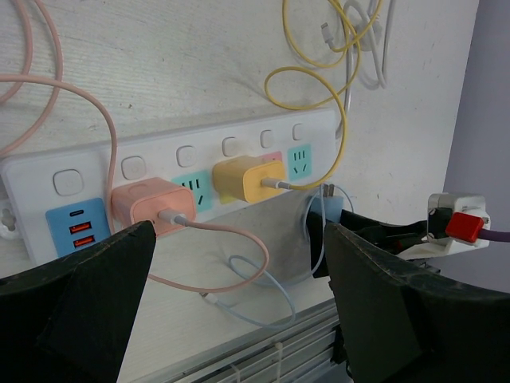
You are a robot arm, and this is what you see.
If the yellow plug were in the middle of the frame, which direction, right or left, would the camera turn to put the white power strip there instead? left
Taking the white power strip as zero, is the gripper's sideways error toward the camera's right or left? right
